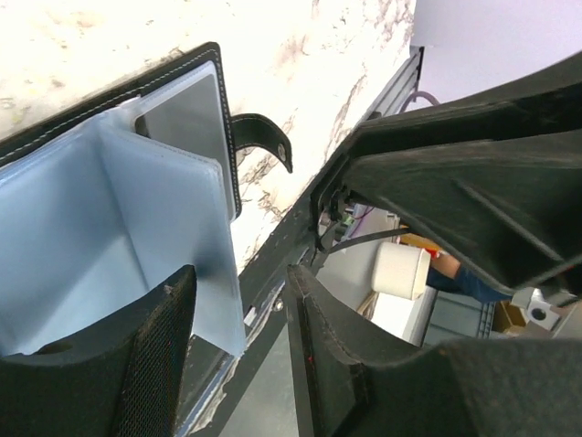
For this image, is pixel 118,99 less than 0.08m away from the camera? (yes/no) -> no
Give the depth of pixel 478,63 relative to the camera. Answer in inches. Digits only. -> 24
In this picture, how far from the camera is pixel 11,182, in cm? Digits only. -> 11
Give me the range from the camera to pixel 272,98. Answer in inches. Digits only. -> 10
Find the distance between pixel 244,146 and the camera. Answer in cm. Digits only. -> 23
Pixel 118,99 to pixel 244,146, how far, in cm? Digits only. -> 10
